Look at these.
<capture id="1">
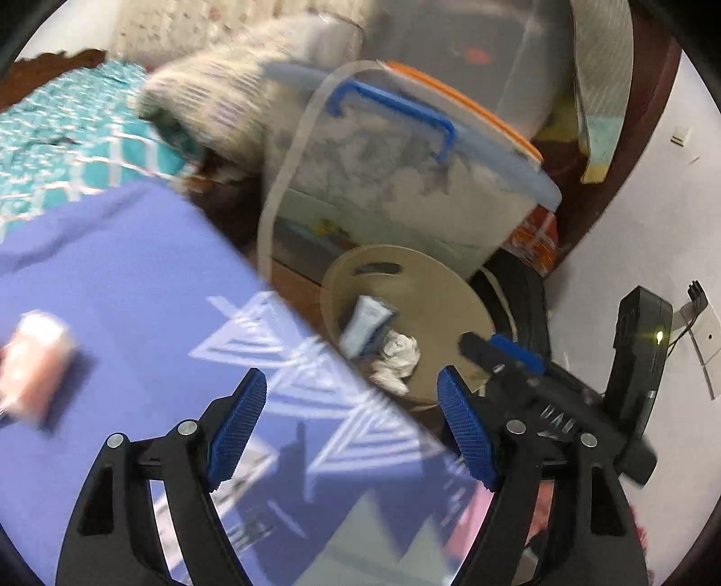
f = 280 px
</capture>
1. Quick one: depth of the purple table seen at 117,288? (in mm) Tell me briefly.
I'd say 192 mm.
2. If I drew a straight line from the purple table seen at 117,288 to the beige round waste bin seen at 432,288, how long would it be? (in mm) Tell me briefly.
About 389 mm, straight-line.
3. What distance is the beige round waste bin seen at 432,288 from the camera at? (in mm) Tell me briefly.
It's roughly 386 mm from the lens.
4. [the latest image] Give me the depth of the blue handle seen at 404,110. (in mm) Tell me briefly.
Its depth is about 248 mm.
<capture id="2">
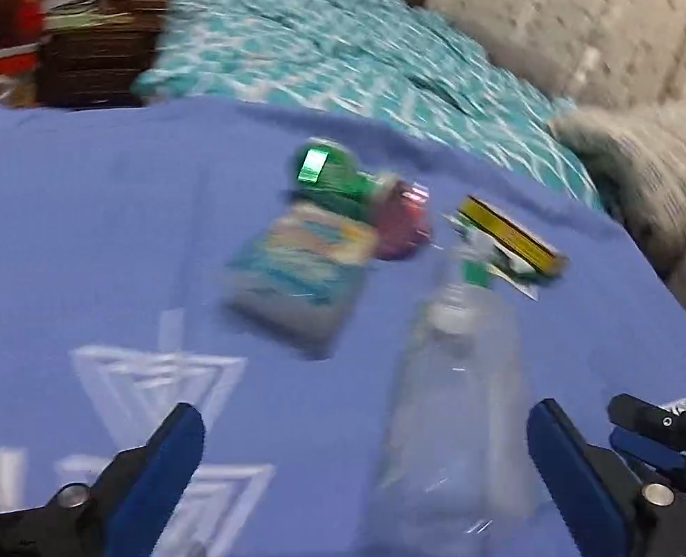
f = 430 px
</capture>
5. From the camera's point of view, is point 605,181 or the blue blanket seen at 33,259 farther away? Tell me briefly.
My answer is point 605,181.
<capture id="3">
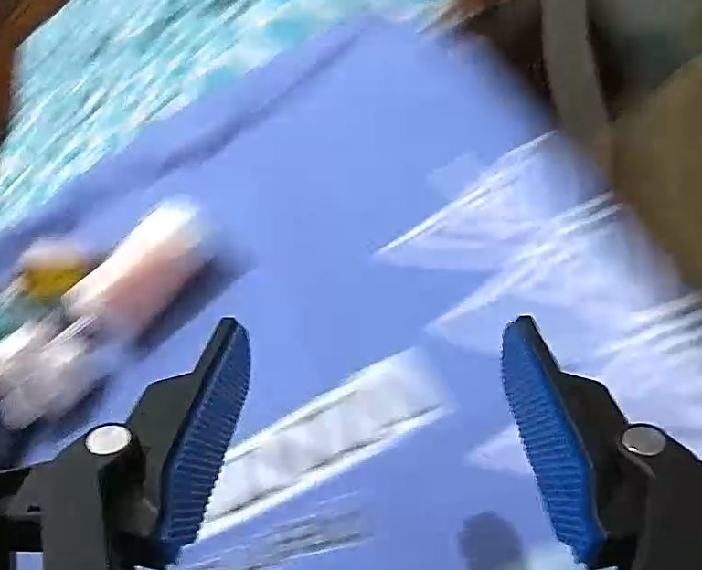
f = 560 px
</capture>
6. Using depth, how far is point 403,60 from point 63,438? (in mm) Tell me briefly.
345 mm or so.
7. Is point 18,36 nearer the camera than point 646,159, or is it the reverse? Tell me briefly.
That would be point 646,159.
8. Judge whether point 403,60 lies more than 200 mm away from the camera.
Yep.
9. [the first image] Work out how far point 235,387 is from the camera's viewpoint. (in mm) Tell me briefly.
Somewhere near 180 mm.
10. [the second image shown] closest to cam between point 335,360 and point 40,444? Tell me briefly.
Point 40,444 is the nearer one.
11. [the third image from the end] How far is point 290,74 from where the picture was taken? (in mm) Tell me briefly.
Maybe 266 mm.
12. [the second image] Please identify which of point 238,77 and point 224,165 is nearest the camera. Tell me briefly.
I'd say point 224,165.
